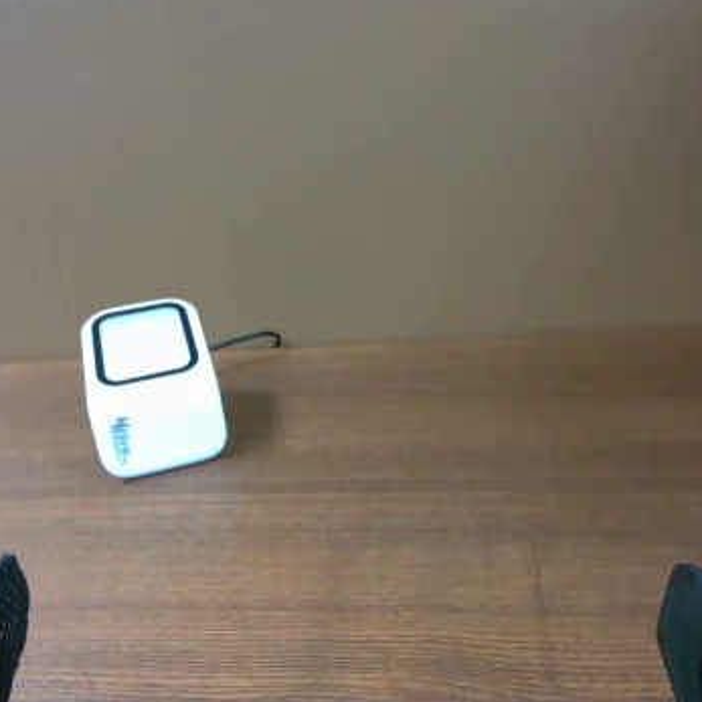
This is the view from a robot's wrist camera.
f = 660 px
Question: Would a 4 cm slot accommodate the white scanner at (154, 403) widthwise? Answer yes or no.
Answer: No

